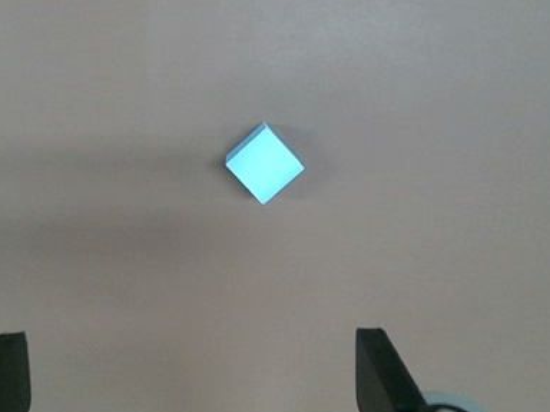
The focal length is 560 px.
<question>From this vantage point, how far off is the blue block at x=262, y=163? Use a full sentence.</question>
<answer>The range from the camera to the blue block at x=262, y=163 is 591 mm.</answer>
<question>How far is the blue block at x=262, y=163 laterally from where the fingertips are? Use a full sentence.</question>
<answer>Measured left/right from the fingertips, the blue block at x=262, y=163 sits 50 mm to the right.</answer>
